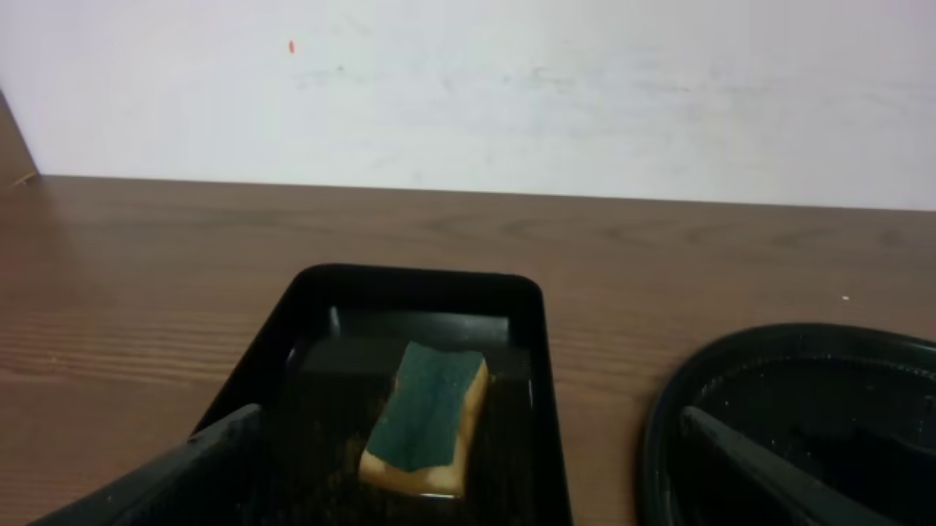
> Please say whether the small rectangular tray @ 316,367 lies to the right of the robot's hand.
no
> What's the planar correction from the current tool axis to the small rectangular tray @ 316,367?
left 10.7 cm, then down 13.6 cm
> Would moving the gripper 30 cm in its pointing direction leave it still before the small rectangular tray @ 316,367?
no
